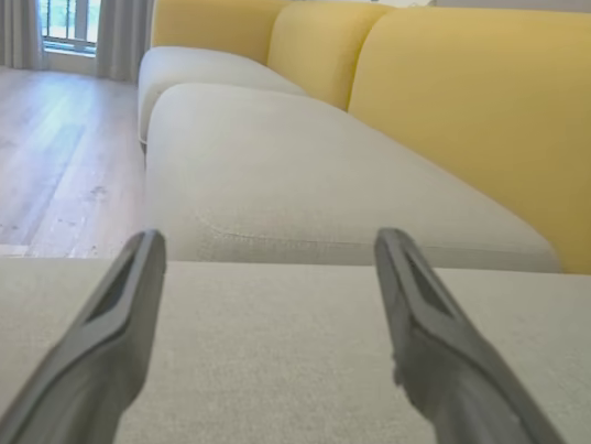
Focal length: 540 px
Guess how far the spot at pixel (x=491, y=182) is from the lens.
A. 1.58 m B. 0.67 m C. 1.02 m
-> C
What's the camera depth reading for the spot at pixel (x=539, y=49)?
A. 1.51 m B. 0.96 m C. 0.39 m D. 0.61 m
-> B
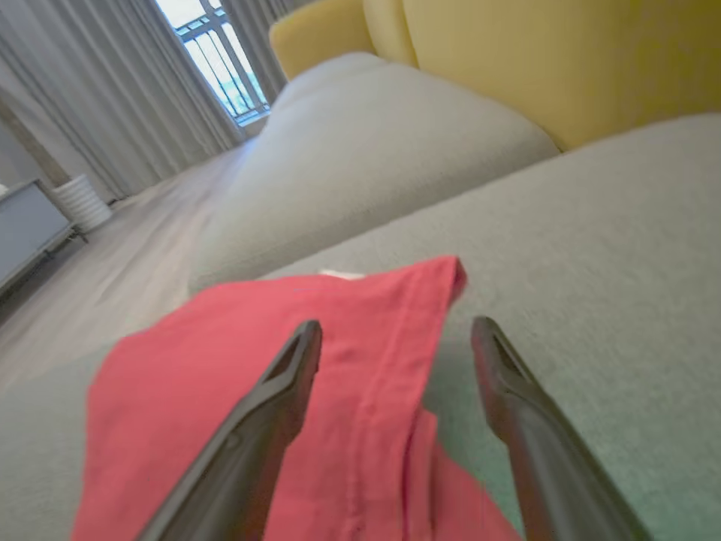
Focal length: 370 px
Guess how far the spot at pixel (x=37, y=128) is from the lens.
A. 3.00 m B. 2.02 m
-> A
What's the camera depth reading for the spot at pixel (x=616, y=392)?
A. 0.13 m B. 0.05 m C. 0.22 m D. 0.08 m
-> A
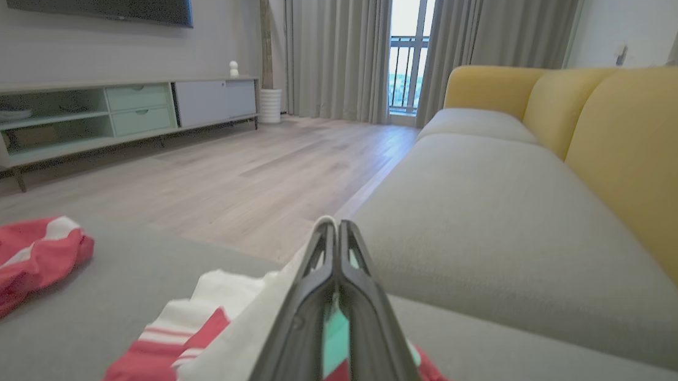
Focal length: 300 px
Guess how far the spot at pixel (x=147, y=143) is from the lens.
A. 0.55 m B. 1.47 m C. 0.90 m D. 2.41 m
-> D
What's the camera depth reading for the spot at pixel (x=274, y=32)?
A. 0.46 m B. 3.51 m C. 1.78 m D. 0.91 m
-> B
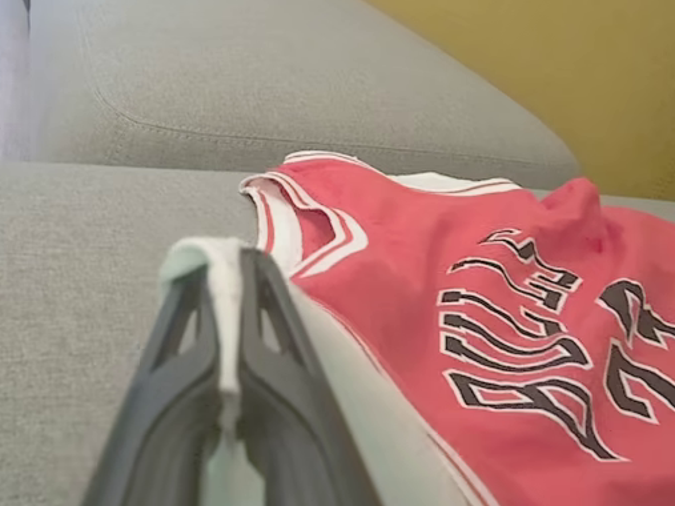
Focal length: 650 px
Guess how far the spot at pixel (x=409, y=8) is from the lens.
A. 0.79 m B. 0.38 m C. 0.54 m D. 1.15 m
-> D
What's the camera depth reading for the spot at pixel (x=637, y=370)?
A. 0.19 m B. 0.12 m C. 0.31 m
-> C
